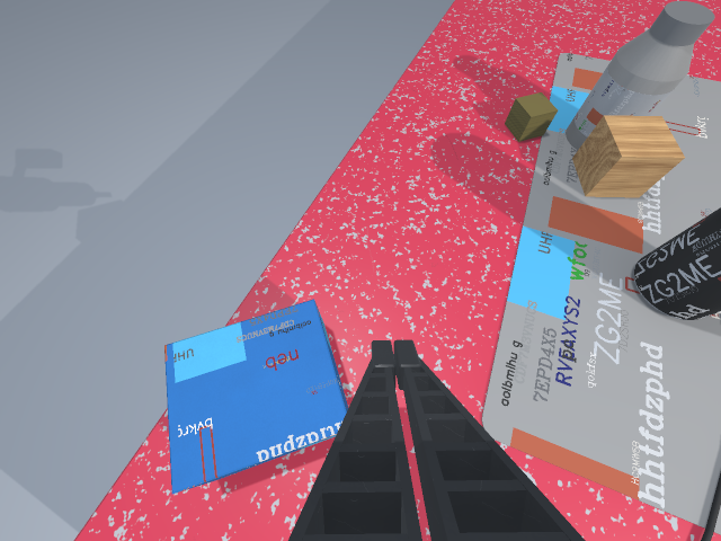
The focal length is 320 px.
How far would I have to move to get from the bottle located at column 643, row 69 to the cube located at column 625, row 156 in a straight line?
6.3 cm.
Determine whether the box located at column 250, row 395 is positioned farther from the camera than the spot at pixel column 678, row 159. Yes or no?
No.
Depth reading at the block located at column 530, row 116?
28.4 cm.
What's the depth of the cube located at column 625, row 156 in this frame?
23.6 cm.
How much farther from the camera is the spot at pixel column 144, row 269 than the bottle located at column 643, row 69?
82.1 cm.
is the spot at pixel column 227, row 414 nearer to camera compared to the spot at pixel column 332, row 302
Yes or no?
Yes.
